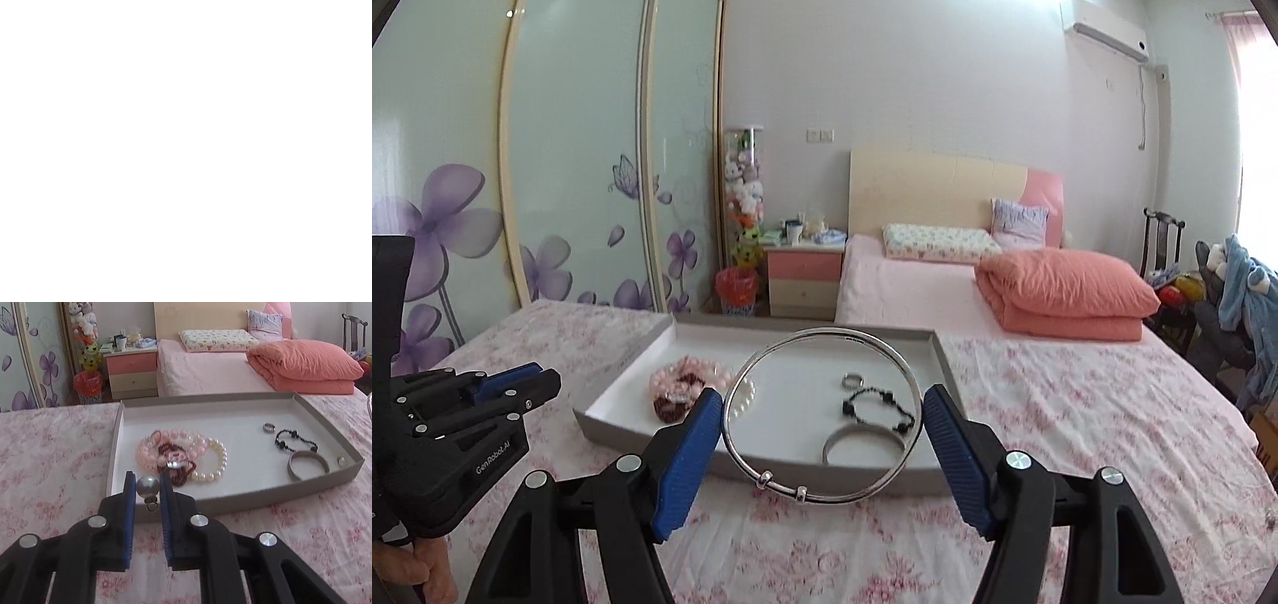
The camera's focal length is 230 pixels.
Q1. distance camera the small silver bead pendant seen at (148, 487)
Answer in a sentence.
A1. The small silver bead pendant seen at (148, 487) appears at a camera distance of 0.4 feet.

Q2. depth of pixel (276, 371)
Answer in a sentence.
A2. The distance from the camera to pixel (276, 371) comes out to 3.9 feet.

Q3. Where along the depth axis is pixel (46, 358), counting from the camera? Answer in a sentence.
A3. The distance from the camera to pixel (46, 358) comes out to 4.6 feet.

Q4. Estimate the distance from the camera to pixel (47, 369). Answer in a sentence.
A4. Relative to the camera, pixel (47, 369) sits at a depth of 4.7 feet.

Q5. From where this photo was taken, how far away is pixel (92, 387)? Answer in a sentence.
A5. Pixel (92, 387) is at a depth of 5.7 feet.

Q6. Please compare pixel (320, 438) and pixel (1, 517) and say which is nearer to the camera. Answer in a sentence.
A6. Of the two, pixel (320, 438) and pixel (1, 517), the one nearest the camera is pixel (1, 517).

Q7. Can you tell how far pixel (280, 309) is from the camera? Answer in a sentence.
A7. Measured from the camera, pixel (280, 309) is 6.3 feet away.

